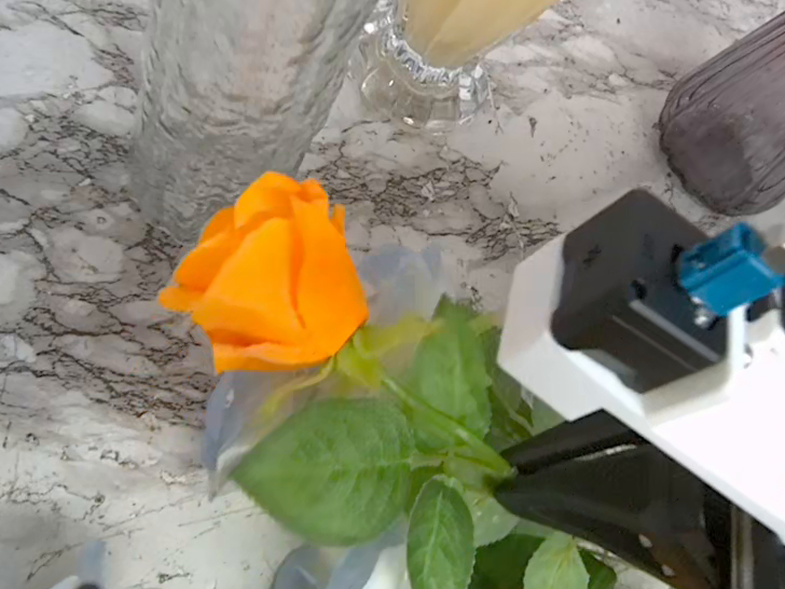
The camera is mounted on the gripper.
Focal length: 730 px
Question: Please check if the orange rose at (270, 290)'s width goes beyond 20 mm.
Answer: Yep.

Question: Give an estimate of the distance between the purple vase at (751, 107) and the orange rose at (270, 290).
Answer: 336 mm.

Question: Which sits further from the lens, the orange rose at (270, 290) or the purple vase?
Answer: The purple vase.

